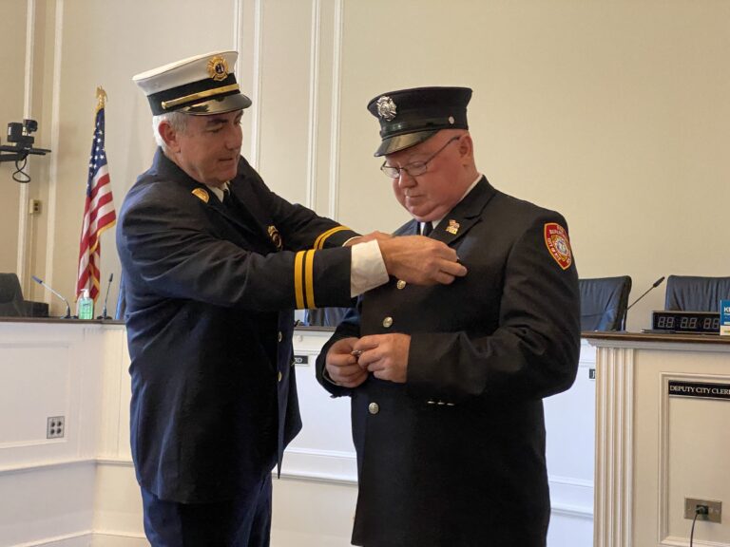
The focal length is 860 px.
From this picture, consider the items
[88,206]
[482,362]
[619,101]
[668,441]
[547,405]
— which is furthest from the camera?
[88,206]

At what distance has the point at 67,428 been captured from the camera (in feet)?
13.9

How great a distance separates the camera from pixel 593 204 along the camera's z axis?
18.4 feet

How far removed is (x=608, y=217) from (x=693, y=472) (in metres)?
3.23

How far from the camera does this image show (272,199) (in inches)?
83.0

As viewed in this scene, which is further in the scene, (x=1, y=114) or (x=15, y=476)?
(x=1, y=114)

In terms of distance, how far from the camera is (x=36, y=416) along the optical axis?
4.07m

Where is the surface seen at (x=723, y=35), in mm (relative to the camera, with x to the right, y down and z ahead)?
(2212, -1468, 5328)

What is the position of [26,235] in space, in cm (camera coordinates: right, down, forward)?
(-295, -33, 753)

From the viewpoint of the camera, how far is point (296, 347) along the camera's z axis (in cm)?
420

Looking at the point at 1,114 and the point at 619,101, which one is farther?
the point at 1,114

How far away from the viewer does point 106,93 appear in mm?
7484

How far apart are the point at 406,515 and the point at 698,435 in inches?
52.8

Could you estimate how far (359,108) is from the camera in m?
6.46

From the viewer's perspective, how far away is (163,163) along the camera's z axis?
1891 millimetres

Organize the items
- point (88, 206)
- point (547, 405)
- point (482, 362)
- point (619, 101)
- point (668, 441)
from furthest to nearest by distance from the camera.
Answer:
point (88, 206)
point (619, 101)
point (547, 405)
point (668, 441)
point (482, 362)

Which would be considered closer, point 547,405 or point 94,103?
point 547,405

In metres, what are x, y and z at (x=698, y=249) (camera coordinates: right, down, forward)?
(2.05, -0.15, 5.32)

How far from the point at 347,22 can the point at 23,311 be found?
3151 mm

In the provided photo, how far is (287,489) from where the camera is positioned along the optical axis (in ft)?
13.2

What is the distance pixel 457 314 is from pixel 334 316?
377 centimetres

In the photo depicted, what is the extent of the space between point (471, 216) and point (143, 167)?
6024mm

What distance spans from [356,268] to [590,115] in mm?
4442
